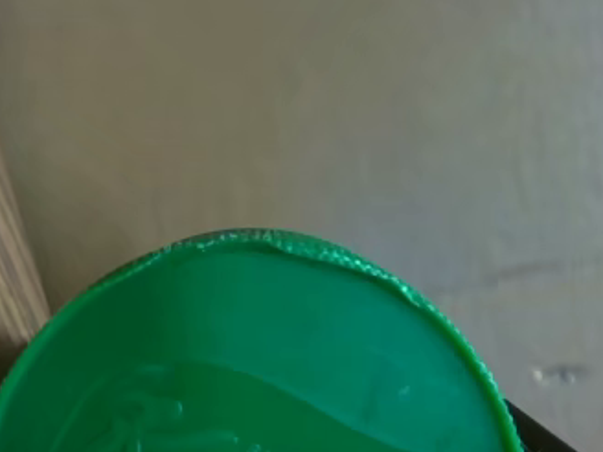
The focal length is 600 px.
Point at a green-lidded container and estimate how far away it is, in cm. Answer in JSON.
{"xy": [247, 395], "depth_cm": 7.1}
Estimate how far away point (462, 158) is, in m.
0.24
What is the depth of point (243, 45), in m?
0.26
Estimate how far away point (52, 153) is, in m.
0.29
